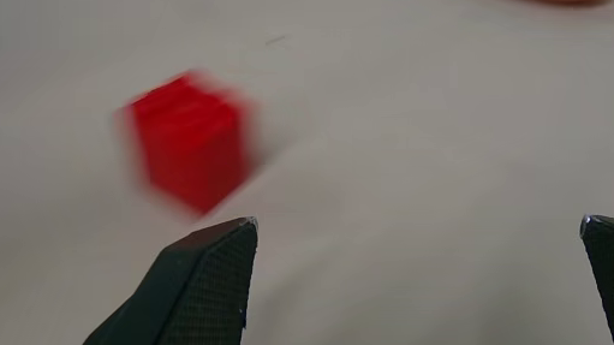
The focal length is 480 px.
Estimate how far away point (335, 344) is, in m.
0.145
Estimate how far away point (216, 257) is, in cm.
7.8
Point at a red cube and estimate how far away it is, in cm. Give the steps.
Pixel: (190, 124)
Endpoints: (166, 84), (225, 196)
Apparent span = √((225 − 166)² + (196 − 84)²) = 127 px
Real span ≈ 4.5 cm
Distance = focal length × real span ÷ apparent span = 480 × 4.5 ÷ 127 = 17.0 cm
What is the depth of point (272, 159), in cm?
20.2
